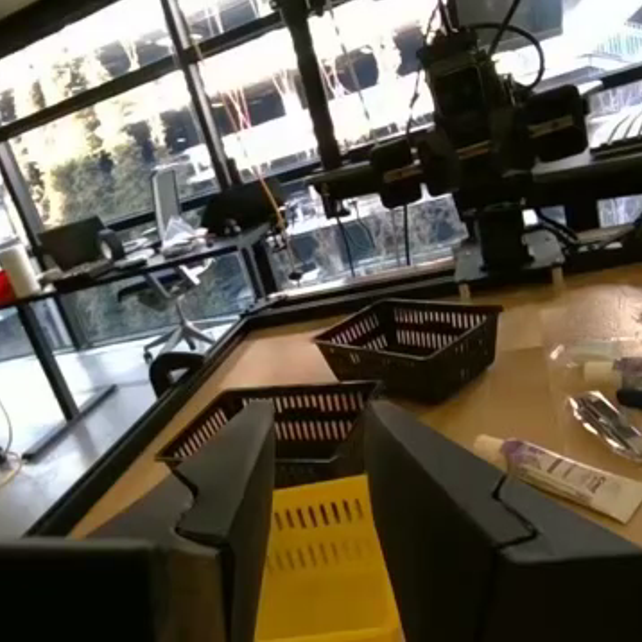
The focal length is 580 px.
Input: Suppose I mirror this picture across its horizontal axis. Would the white mini tube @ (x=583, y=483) then appear on the left or right?
Output: right
Input: In the camera's view, would moving the gripper a little to the left bring it sideways nearer to the white mini tube?
Output: no
